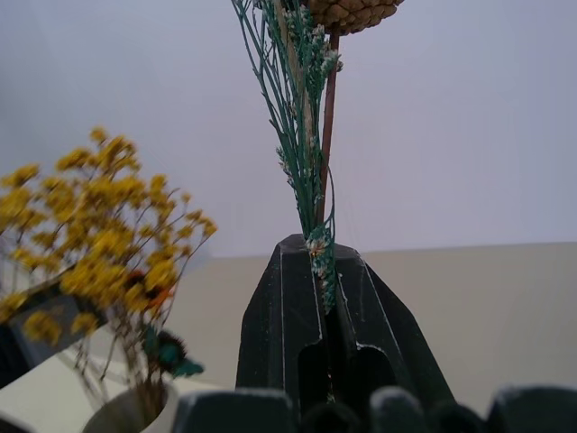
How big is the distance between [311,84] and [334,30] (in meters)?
0.03

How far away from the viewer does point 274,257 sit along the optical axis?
7.8 cm

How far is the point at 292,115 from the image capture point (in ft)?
0.29

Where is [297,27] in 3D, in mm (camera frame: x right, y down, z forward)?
(3, -47, 87)

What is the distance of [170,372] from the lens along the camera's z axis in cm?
24.0

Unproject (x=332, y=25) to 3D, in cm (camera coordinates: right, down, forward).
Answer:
(1.4, -5.6, 10.5)

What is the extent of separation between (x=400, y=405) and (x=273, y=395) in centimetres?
1.8

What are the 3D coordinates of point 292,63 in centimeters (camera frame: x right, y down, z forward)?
(0.2, -3.7, 8.7)

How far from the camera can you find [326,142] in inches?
3.70

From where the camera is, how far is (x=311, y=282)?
2.73 inches

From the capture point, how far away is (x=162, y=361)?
234 mm

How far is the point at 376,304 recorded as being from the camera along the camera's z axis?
6.7cm

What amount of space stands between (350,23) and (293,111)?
3.9cm

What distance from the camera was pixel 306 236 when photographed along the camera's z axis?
8.2cm

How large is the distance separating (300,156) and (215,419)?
0.06 metres

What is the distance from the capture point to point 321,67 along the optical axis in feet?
0.28

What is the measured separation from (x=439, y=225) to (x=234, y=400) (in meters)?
0.64
